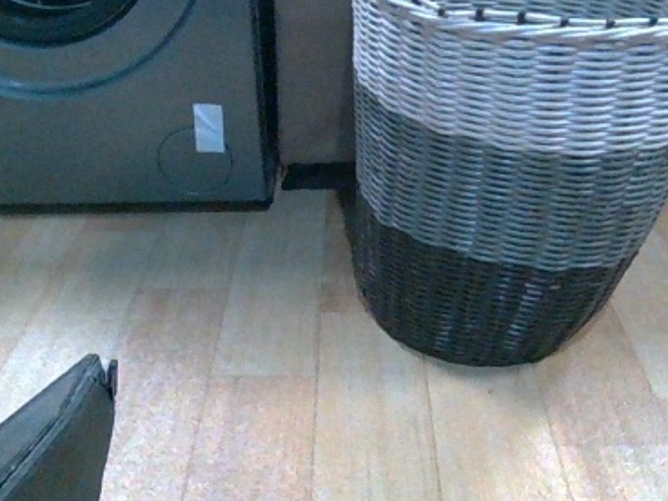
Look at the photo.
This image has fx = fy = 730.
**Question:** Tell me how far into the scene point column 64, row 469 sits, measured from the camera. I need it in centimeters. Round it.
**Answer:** 9cm

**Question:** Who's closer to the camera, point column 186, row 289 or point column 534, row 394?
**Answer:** point column 534, row 394

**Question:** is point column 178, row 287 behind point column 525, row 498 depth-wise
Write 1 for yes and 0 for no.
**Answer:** 1

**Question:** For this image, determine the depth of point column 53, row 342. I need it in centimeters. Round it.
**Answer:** 90cm

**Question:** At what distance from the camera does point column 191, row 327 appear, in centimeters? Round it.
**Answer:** 92cm

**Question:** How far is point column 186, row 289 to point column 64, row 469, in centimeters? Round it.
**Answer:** 91cm

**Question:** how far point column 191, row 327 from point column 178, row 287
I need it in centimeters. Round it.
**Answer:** 8cm

